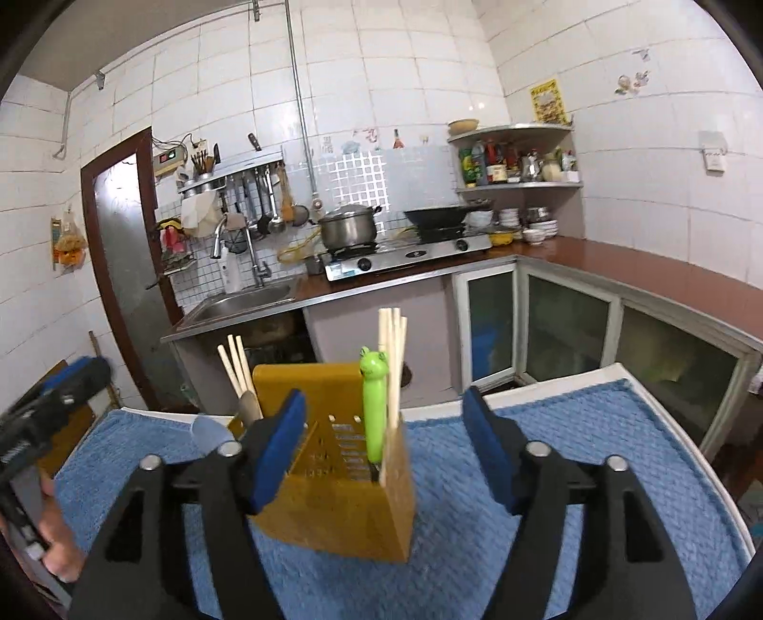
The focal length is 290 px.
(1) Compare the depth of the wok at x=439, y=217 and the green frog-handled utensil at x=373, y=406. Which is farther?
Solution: the wok
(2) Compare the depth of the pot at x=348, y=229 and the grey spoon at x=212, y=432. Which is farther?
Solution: the pot
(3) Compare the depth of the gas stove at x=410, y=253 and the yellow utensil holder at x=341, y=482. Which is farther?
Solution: the gas stove
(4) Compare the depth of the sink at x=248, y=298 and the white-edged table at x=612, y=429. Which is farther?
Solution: the sink
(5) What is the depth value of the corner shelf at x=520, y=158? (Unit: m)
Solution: 1.368 metres
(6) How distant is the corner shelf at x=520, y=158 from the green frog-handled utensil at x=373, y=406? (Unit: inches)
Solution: 67.3 inches
